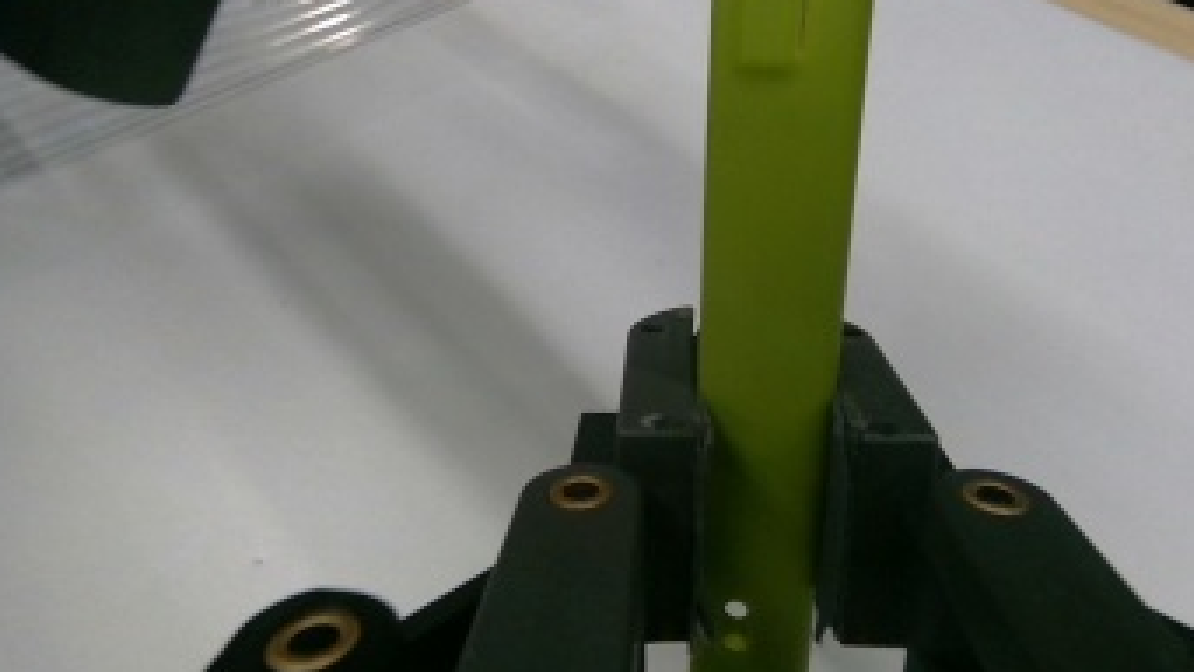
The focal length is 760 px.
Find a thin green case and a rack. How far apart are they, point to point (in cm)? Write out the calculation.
Thin green case: at (786, 159), depth ≈ 7.3 cm
Rack: at (278, 15), depth ≈ 30.0 cm
Gap across the image ≈ 19.5 cm
Depth gap = 30.0 - 7.3 = 22.7 cm
Total distance = sqrt(gap across the image^2 + depth gap^2) = sqrt(19.5^2 + 22.7^2) = 29.9 cm
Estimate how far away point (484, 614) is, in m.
0.055
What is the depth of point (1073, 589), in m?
0.056
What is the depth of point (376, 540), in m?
0.168
